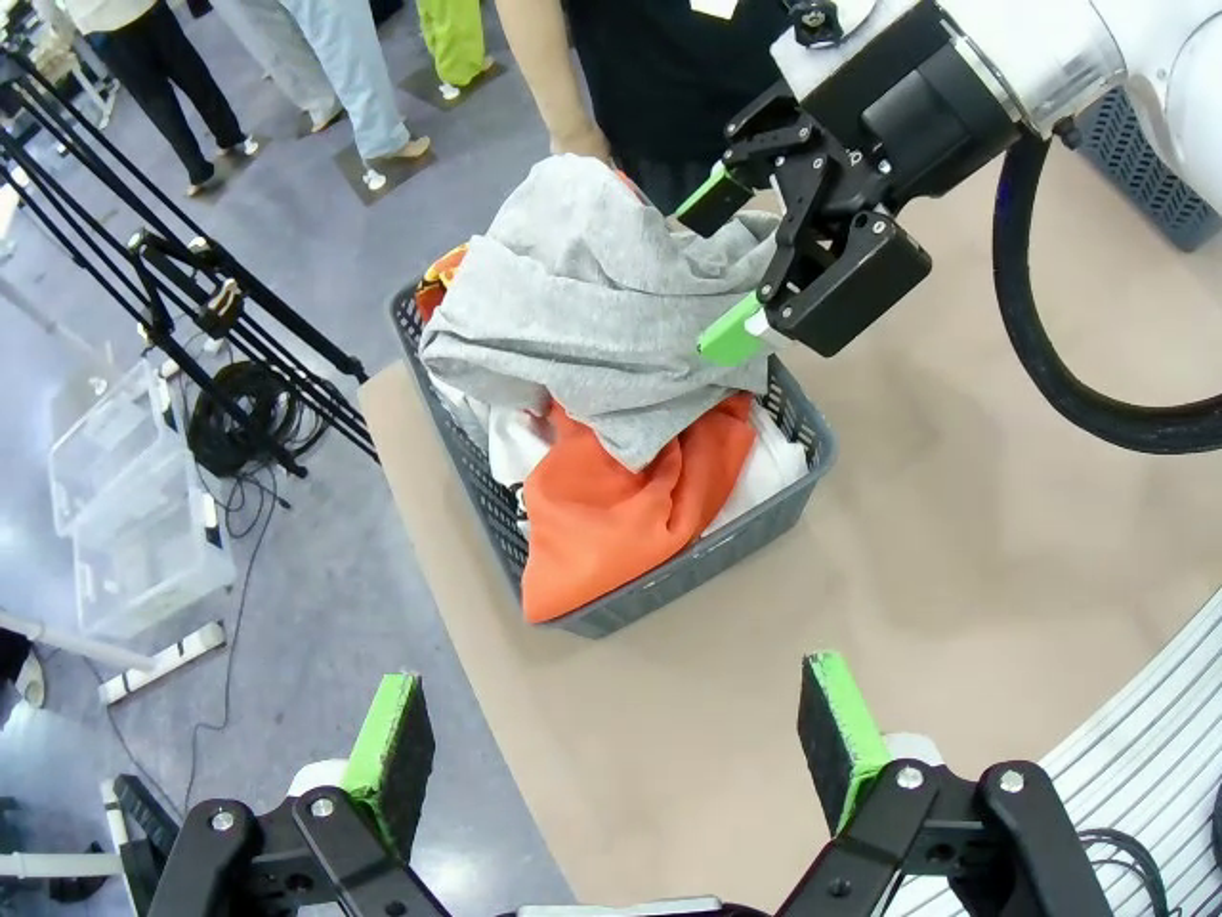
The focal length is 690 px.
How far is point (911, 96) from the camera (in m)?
0.21
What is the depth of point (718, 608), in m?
0.51
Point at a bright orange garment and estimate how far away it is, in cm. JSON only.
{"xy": [608, 524], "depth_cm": 38.7}
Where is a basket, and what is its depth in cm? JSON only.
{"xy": [804, 425], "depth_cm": 43.1}
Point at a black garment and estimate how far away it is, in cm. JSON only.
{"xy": [149, 56], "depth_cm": 174.3}
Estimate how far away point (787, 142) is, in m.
0.27
